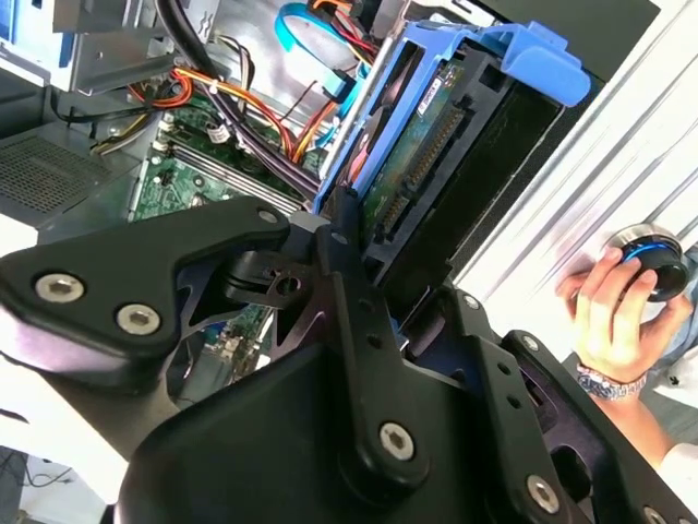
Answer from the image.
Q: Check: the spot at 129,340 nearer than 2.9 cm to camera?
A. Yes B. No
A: B
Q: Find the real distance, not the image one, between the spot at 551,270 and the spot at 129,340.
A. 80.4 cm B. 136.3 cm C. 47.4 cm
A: C
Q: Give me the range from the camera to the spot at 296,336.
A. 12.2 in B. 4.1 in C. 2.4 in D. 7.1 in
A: B
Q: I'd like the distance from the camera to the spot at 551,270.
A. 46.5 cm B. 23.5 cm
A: A
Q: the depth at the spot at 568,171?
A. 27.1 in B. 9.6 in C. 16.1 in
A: C
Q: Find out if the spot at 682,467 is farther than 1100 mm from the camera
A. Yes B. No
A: B
